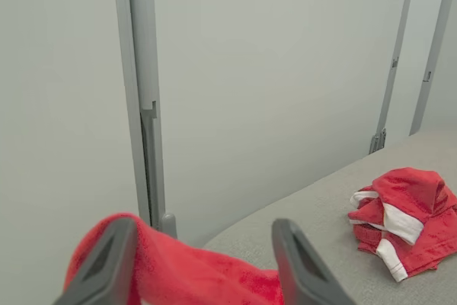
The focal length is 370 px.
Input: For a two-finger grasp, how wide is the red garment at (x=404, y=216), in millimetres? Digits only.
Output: 141
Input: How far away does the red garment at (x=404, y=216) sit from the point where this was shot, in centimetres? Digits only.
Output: 45.1
